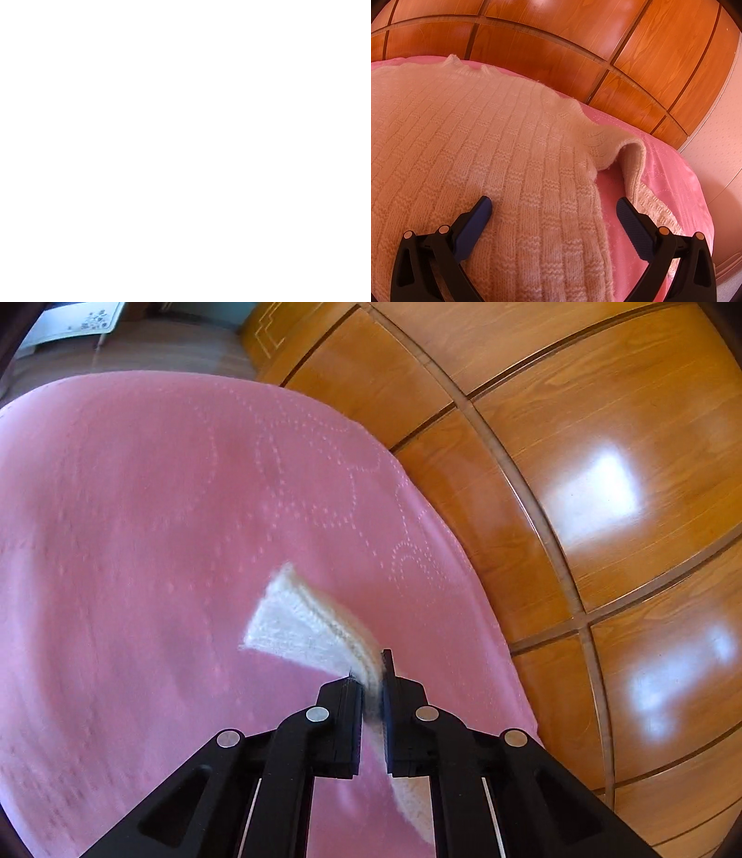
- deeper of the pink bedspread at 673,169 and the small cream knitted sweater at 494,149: the pink bedspread
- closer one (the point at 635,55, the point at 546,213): the point at 546,213
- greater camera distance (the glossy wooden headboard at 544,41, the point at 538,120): the glossy wooden headboard at 544,41
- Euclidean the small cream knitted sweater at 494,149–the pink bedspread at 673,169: 0.549 metres
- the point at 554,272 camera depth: 0.082 metres
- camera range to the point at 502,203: 0.109 metres
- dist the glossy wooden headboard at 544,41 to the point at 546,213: 0.398 metres
